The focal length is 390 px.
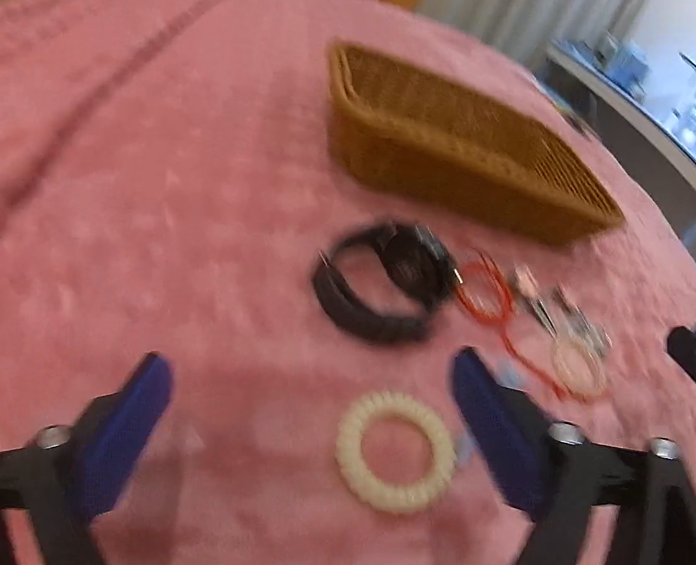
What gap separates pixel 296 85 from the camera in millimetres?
349

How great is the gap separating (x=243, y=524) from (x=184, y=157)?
206 millimetres

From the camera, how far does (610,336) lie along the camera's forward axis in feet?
0.90

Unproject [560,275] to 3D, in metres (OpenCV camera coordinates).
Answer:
(0.183, -0.003, 0.300)

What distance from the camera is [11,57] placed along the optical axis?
0.20 metres

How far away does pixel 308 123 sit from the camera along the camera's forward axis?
305 mm

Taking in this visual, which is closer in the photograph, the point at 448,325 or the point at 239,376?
the point at 239,376

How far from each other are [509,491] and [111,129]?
28.1 cm

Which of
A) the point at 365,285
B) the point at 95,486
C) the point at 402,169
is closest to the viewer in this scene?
the point at 95,486

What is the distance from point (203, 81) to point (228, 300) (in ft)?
0.77

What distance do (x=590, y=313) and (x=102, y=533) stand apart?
34.6 centimetres

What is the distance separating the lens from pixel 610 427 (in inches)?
8.20

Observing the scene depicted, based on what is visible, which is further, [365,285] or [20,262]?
[365,285]

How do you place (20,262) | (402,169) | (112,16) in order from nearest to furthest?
(20,262)
(402,169)
(112,16)

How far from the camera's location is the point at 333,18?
0.65 m

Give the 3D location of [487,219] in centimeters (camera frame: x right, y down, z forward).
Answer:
(11.2, -4.9, 29.5)

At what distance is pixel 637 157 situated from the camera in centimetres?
154.9

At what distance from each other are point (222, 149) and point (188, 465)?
19.9cm

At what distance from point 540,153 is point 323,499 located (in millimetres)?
426

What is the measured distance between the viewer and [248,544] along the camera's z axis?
109mm

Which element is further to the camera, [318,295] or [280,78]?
[280,78]

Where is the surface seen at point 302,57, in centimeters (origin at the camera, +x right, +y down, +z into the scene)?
(-5.1, -27.1, 41.4)

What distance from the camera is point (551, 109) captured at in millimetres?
876
